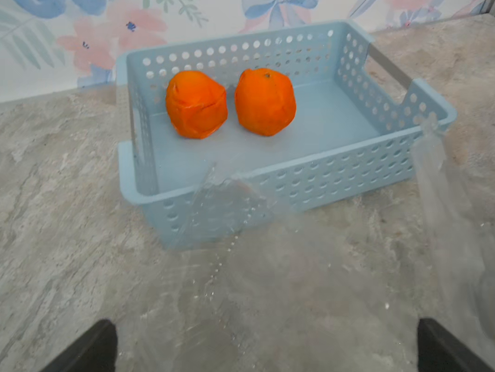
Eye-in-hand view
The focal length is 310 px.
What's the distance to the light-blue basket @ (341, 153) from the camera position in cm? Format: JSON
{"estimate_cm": 26.0}

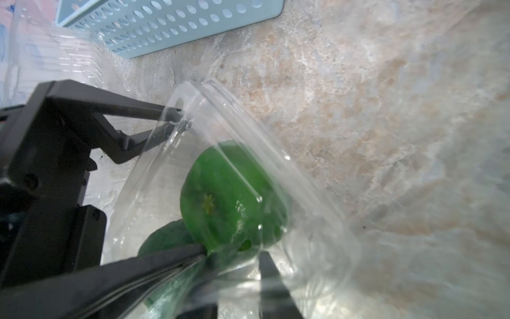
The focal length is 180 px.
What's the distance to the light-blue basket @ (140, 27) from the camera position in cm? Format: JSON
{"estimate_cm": 19.3}

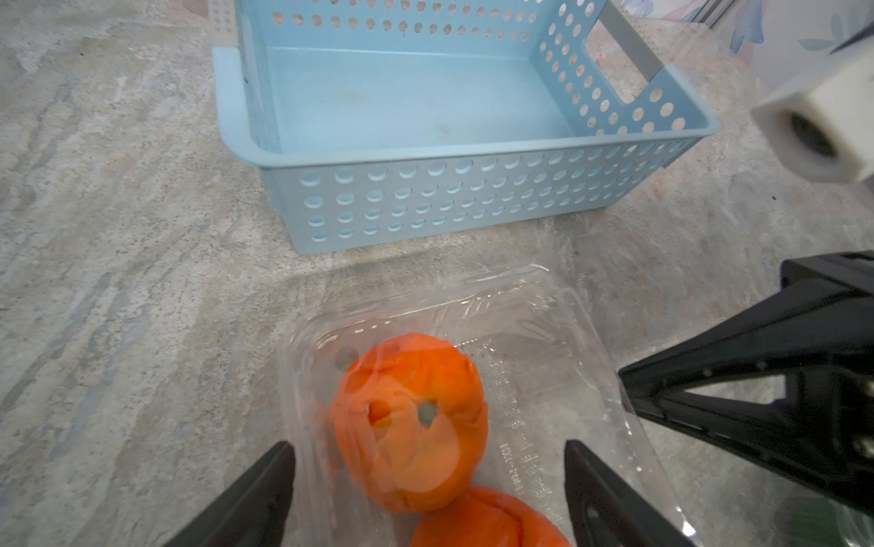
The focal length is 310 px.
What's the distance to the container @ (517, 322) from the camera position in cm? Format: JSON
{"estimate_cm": 20.8}

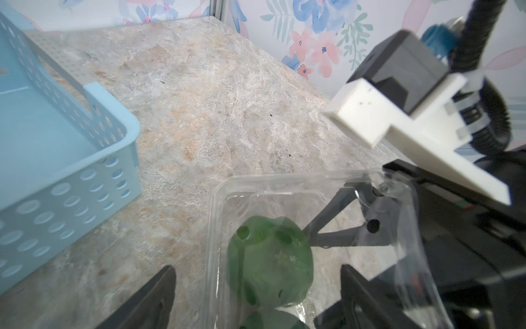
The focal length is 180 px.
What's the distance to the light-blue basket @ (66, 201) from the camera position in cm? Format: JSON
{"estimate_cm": 12.3}

